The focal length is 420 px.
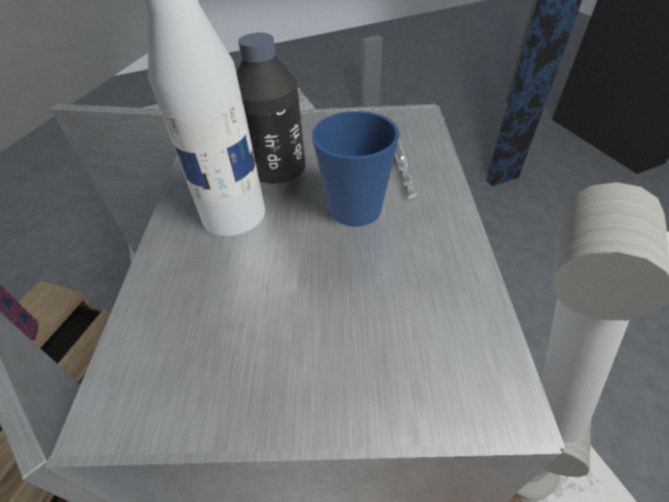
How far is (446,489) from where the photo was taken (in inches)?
11.85

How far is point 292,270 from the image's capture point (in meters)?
0.35

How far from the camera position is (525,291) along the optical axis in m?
2.17

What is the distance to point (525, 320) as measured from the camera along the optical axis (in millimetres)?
2046

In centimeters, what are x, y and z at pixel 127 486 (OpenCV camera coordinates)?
(-14.1, 16.0, 28.3)

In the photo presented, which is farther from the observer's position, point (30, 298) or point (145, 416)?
point (30, 298)

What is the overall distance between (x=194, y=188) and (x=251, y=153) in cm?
5.5

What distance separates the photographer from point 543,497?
696 mm

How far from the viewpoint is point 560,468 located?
0.60 meters

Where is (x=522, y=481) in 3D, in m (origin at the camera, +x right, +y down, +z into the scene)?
(0.130, 0.159, 0.287)

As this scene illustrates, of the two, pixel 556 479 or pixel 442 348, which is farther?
pixel 556 479

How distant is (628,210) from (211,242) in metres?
0.36

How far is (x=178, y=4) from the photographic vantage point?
0.25 meters

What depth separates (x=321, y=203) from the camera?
40.2 centimetres

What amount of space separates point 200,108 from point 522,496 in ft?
2.54

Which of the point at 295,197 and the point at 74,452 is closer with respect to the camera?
the point at 74,452

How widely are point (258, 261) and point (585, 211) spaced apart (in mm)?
290
